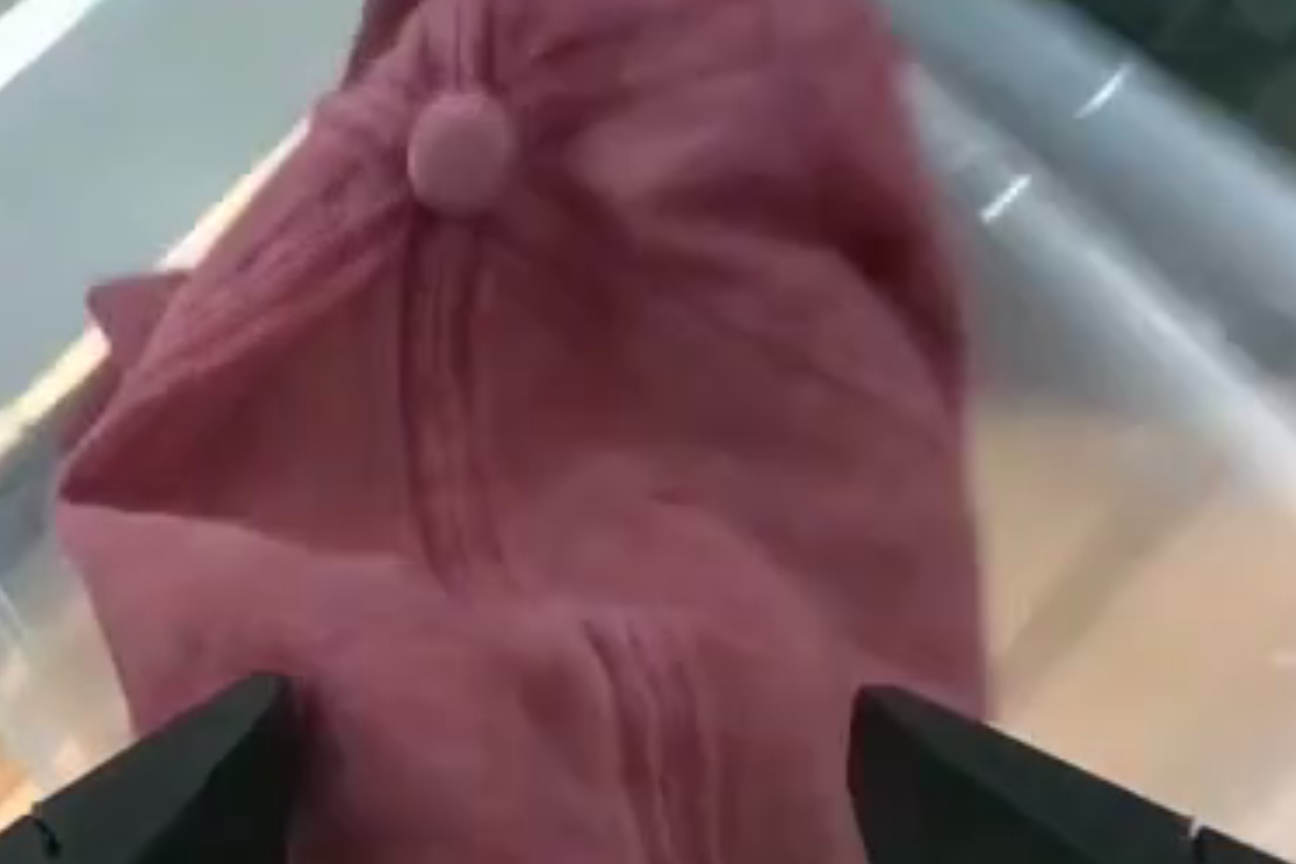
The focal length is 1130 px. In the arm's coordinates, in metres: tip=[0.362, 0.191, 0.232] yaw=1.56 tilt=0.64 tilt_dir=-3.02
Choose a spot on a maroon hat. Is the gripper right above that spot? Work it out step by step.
Maroon hat: pixel (545, 419)
Spot straight below the gripper: (588, 732)
Offset right in the image ≈ -0.004 m
Offset up in the image ≈ 0.036 m
Image right, in the arm's axes = (cos(yaw), sin(yaw)) = (cos(1.56), sin(1.56)) = (0.011, 1.000)
Image up, in the arm's axes = (-sin(yaw), cos(yaw)) = (-1.000, 0.011)
Move = offset right × image right + offset up × image up = -0.004 × (0.011, 1.000) + 0.036 × (-1.000, 0.011) = (-0.036, -0.004) m
Target = tip + move = (0.362, 0.191) + (-0.036, -0.004) = (0.326, 0.187) m
Length of the move = √((-0.036)² + (-0.004)²) = 0.036 m
Lined up (within 0.02 m)? 0.036 ≥ 0.02, so no
